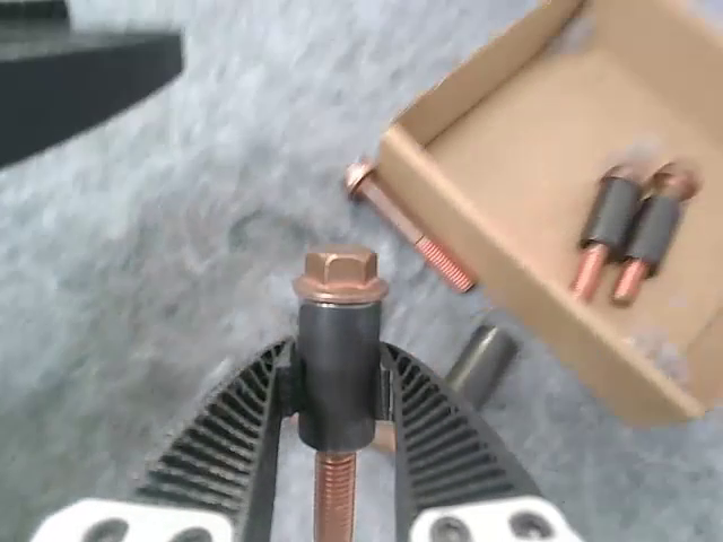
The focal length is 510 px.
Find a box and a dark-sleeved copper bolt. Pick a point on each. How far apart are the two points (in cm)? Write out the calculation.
Box: at (495, 158), depth ≈ 25.6 cm
Dark-sleeved copper bolt: at (676, 183), depth ≈ 24.0 cm
Gap across the image ≈ 8.2 cm
Depth gap = 25.6 - 24.0 = 1.6 cm
Total distance = sqrt(gap across the image^2 + depth gap^2) = sqrt(8.2^2 + 1.6^2) = 8.4 cm
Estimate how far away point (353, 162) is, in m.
0.250
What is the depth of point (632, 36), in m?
0.261
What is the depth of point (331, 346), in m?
0.114
